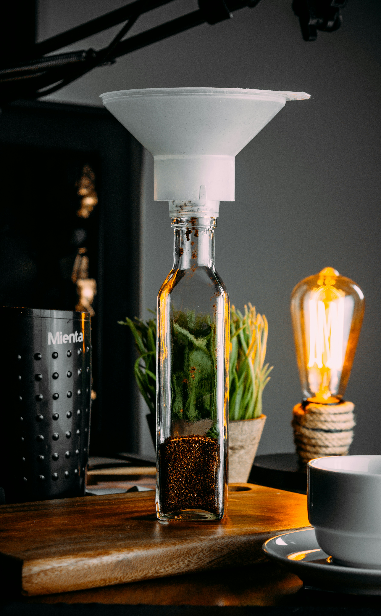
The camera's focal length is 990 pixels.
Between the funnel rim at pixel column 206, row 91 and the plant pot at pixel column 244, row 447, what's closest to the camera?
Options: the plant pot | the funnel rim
the funnel rim
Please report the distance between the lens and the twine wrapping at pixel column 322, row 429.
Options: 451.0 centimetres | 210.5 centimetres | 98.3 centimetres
98.3 centimetres
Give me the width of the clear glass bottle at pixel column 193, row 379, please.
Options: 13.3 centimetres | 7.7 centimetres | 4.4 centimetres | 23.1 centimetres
4.4 centimetres
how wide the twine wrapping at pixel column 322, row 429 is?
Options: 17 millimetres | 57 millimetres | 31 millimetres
57 millimetres
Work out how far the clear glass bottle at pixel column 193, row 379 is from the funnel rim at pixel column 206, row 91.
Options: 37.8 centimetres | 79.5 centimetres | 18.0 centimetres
18.0 centimetres
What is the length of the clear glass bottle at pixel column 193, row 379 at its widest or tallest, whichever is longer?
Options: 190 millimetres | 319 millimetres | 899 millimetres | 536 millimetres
190 millimetres
